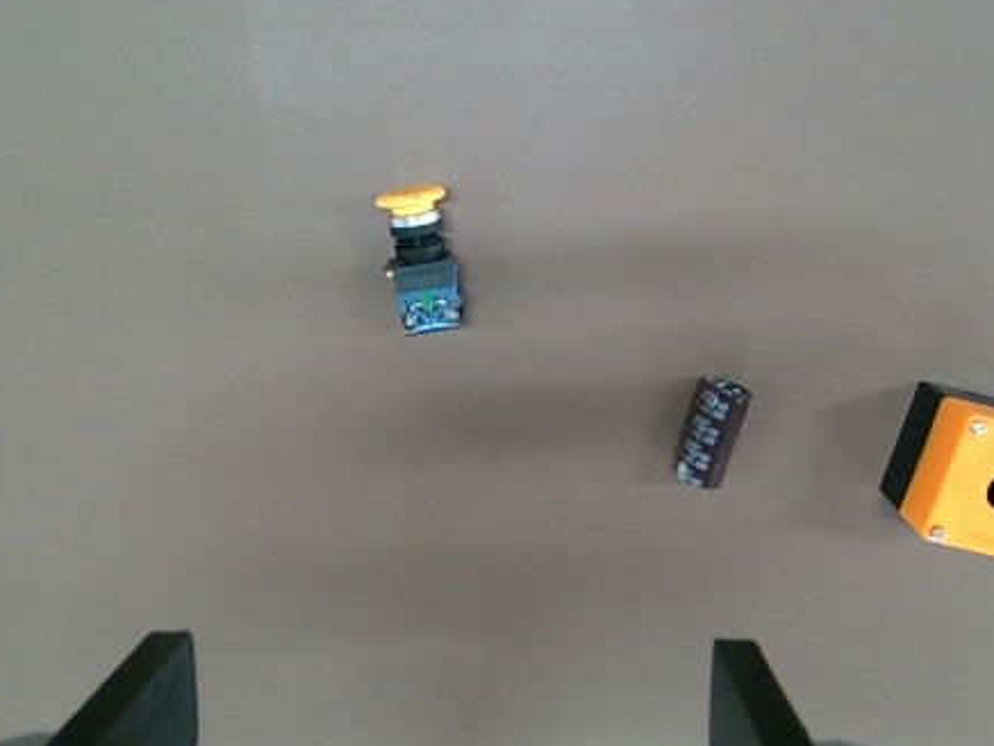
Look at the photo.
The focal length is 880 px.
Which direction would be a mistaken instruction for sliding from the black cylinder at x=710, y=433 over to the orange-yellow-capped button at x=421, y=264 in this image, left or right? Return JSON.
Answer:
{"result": "right"}
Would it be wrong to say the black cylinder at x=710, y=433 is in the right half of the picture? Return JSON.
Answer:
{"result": "no"}
